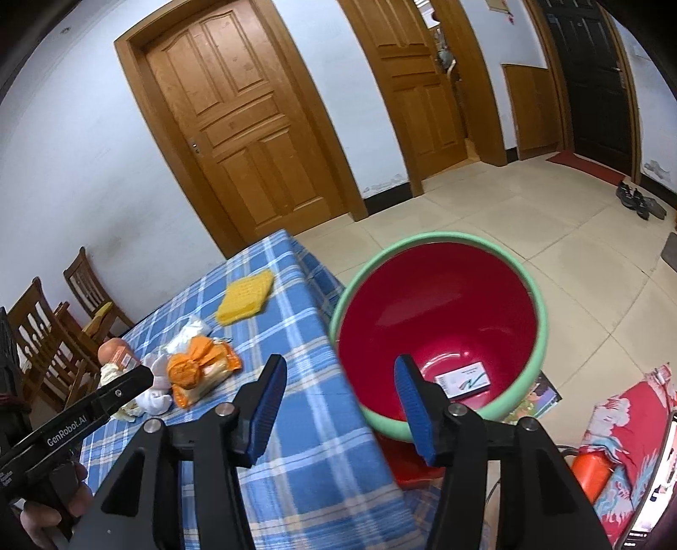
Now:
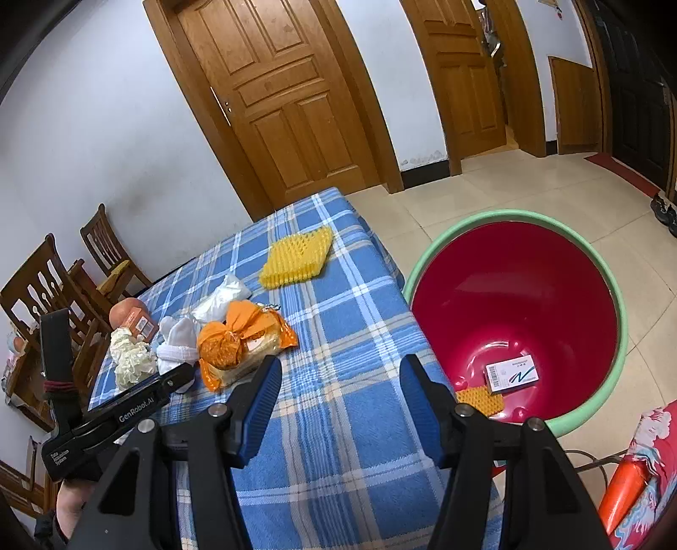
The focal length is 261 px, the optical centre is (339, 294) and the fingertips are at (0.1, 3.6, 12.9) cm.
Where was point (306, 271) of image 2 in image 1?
[250, 309]
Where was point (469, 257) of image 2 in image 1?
[396, 281]
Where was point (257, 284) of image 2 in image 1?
[215, 322]
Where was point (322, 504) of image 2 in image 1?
[255, 487]
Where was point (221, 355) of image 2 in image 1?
[183, 377]
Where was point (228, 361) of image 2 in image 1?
[189, 381]
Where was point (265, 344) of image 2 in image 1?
[217, 368]
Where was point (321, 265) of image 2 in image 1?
[261, 303]
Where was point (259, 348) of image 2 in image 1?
[213, 372]
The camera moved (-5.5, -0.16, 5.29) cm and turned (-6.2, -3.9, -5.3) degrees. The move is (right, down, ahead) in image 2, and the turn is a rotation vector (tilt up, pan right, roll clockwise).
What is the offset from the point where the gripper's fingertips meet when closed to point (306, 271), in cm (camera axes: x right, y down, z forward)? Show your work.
Same point in image 1: (250, 309)
Lens distortion: too large to triangulate
Depth by eye ≈ 26.3 cm
Right of the camera = (x - centre x) * depth / focal length = (306 - 339) * 26.3 / 261 = -3.3 cm
Down from the camera = (y - centre y) * depth / focal length = (271 - 294) * 26.3 / 261 = -2.3 cm
Offset = (right, down, depth) - fingertips = (-3.3, -2.3, 26.3) - (0.1, 3.6, 12.9) = (-3.4, -5.9, 13.4) cm
Between the fingers? no
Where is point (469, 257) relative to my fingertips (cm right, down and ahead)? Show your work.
Same point in image 1: (396, 281)
Lens distortion: too large to triangulate
Depth by eye ≈ 29.0 cm
Right of the camera ≈ 16.0 cm
Down from the camera ≈ -4.6 cm
Offset = (right, down, depth) - fingertips = (16.0, -4.6, 29.0) - (0.1, 3.6, 12.9) = (15.9, -8.2, 16.1) cm
Between the fingers? no
